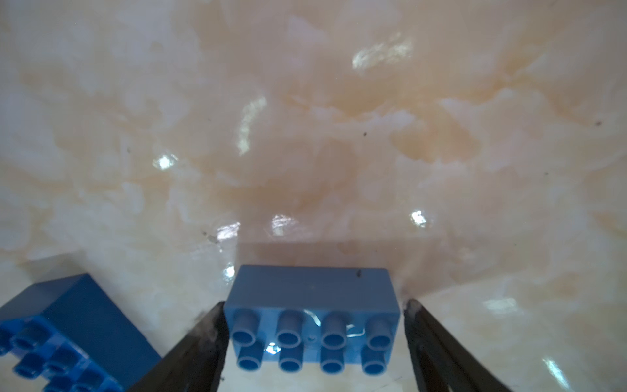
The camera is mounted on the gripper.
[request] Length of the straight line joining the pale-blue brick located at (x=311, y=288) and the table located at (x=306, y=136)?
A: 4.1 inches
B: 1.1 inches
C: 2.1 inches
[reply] C: 2.1 inches
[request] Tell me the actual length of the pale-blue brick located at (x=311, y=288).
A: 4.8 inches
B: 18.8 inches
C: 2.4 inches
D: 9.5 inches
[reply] C: 2.4 inches
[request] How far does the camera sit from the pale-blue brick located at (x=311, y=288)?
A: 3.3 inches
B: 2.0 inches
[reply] A: 3.3 inches
